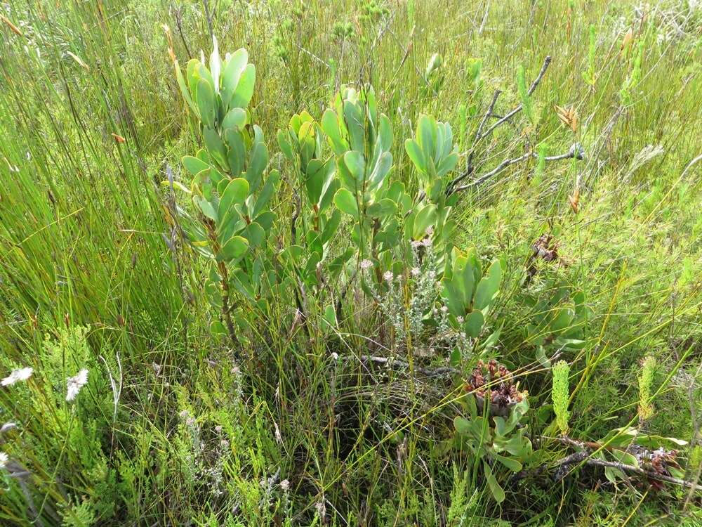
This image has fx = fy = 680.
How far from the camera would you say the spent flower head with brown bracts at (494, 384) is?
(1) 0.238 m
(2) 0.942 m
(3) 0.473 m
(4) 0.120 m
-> (2)
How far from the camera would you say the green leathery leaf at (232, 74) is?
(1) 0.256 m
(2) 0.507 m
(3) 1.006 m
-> (3)
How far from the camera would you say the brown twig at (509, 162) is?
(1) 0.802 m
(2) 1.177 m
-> (2)
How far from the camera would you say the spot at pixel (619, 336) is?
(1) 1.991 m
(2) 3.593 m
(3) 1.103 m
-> (3)
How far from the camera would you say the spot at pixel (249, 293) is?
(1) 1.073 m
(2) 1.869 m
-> (1)
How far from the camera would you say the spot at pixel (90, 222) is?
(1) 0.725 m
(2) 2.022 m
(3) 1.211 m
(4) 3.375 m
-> (3)
